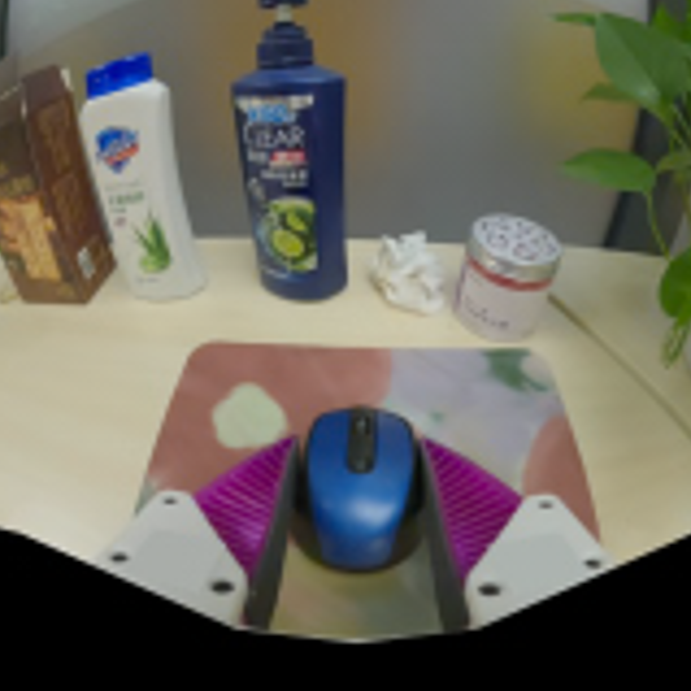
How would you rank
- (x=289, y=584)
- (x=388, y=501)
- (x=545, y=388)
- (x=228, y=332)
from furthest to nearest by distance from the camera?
(x=228, y=332)
(x=545, y=388)
(x=289, y=584)
(x=388, y=501)

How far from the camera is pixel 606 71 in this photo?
5.57 inches

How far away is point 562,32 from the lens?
25.1cm

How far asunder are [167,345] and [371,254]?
0.199 meters

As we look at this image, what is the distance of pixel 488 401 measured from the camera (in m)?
0.228

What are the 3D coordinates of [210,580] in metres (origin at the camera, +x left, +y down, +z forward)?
(0.031, 0.055, 0.070)

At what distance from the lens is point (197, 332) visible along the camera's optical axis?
280mm

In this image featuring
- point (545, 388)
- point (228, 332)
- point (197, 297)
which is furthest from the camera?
point (197, 297)

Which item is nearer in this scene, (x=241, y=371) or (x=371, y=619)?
(x=371, y=619)

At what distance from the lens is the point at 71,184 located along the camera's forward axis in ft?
0.830

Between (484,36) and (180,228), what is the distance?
360mm

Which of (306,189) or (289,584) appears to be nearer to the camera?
(289,584)

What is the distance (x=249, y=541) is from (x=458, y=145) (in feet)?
1.412

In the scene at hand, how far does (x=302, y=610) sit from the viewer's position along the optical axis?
0.480 feet

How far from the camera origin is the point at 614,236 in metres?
0.430

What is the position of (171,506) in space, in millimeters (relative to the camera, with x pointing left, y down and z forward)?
(52, 50, 98)

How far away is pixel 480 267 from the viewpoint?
0.238 meters

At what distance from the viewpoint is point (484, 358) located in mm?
253

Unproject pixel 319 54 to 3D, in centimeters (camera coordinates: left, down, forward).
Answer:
(3.0, -30.2, 31.2)

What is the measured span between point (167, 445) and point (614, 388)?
307mm

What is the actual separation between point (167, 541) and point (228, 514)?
0.94 inches

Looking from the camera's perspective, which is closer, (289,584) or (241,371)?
(289,584)

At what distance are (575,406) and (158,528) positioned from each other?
9.71 inches
